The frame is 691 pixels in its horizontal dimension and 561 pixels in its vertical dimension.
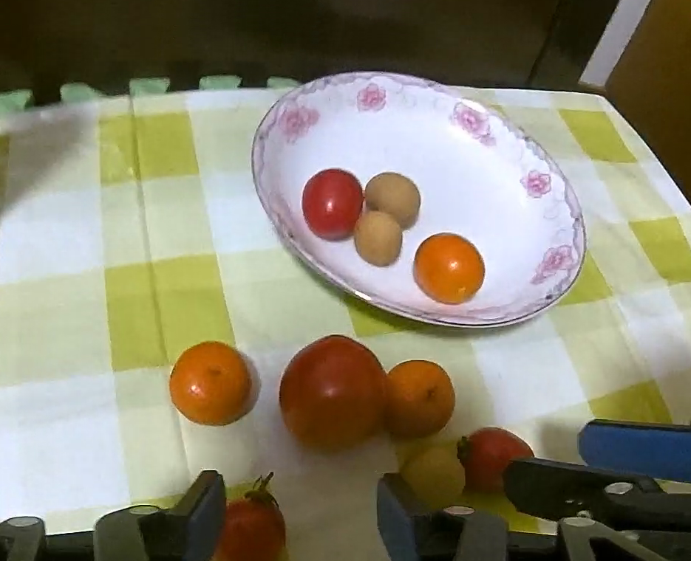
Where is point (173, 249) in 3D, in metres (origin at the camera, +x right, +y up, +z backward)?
(-0.083, 0.017, -0.260)

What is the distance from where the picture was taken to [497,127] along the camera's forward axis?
33.3 centimetres

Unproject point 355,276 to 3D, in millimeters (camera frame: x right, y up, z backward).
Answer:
(5, 2, -260)

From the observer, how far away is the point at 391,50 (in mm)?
365

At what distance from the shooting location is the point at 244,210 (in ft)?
0.93

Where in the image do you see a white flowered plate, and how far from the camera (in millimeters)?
(499, 185), 327 millimeters

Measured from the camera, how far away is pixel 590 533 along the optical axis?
0.09m

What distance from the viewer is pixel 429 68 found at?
0.38 metres

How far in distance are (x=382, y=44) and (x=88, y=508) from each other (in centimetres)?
33.2

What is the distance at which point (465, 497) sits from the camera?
0.22m

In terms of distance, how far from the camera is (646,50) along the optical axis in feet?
2.67

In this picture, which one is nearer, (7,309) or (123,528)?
(123,528)

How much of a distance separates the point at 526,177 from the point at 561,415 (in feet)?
0.48

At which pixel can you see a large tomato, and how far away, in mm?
[332, 392], 198 mm

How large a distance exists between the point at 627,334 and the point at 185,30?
0.32 m

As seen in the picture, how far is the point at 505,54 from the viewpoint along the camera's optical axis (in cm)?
38.4

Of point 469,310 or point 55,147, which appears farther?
point 55,147

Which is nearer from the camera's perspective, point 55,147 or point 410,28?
point 55,147

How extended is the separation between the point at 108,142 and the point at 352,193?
0.15m

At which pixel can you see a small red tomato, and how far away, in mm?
[249,534], 169 mm
